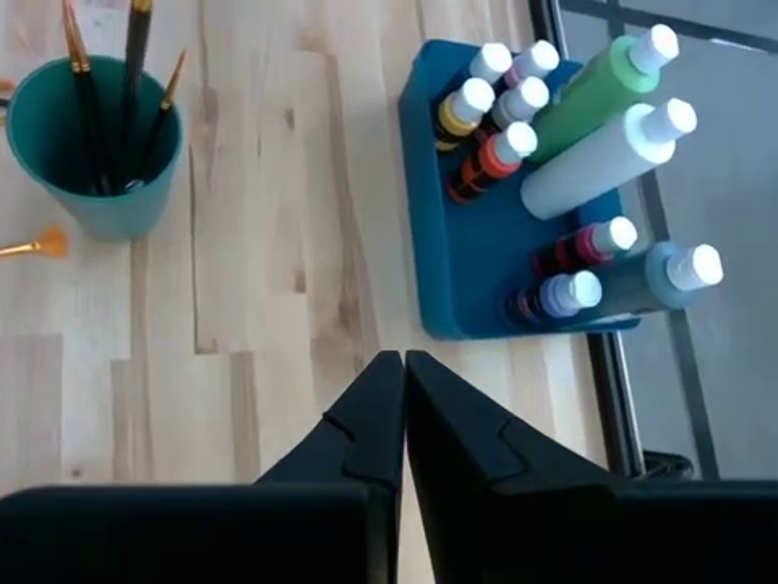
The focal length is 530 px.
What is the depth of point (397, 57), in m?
0.506
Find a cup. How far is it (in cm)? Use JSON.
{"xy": [119, 218], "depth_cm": 31.8}
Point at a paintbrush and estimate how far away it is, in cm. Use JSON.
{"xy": [51, 244], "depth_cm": 37.1}
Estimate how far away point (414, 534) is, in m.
0.412
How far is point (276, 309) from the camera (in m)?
0.416
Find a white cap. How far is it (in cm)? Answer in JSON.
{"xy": [696, 266], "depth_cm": 34.8}
